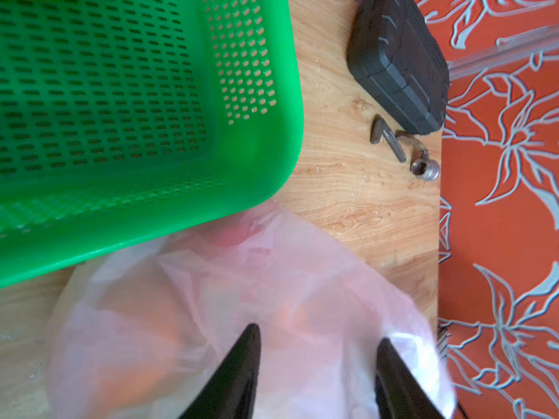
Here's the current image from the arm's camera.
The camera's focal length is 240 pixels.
gripper translation to the green basket located at (137, 107): 5.7 in left, then 2.6 in up, then 5.9 in forward
